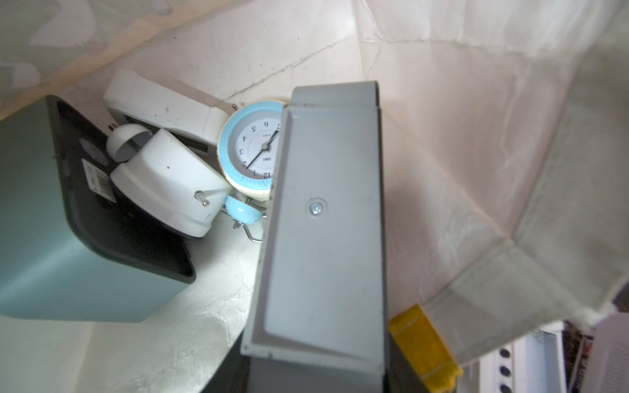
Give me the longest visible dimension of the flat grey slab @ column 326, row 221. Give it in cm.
About 9.9 centimetres, I think.
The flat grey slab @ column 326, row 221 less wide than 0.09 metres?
Yep.
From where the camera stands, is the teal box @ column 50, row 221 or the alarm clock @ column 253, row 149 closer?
It's the teal box.
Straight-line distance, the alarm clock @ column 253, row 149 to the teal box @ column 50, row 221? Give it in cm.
Roughly 12.4 centimetres.
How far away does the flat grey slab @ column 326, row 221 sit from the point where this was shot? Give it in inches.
Roughly 3.0 inches.
